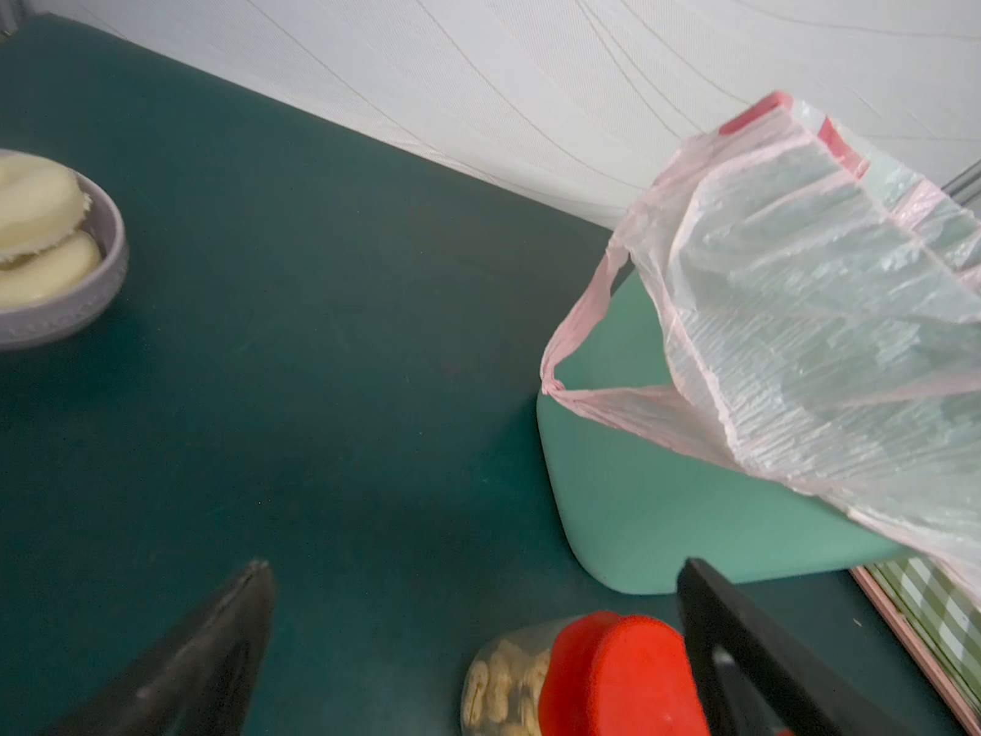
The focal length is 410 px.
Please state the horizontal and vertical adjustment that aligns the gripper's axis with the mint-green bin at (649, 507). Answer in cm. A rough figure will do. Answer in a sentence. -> In the gripper frame, pointing the fingers straight at the mint-green bin at (649, 507) calls for a shift of 10 centimetres right and 10 centimetres down.
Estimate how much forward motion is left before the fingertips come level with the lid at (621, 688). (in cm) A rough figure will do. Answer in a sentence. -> The axial distance from the jaws to the lid at (621, 688) is 2 centimetres.
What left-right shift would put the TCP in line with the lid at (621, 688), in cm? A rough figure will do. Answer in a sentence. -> Laterally, the lid at (621, 688) lies away from the gripper tips by 5 centimetres right.
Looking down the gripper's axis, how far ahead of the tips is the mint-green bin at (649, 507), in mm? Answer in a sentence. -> Along the tool axis, the mint-green bin at (649, 507) sits beyond the tool tip by 116 millimetres.
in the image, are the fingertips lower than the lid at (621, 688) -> No.
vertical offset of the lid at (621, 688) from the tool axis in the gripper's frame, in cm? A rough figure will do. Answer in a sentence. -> The gripper's vertical error to the lid at (621, 688), expressed in its own frame, is 8 centimetres down.
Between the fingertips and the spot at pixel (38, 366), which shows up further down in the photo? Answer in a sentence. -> The fingertips are further down in the photo.
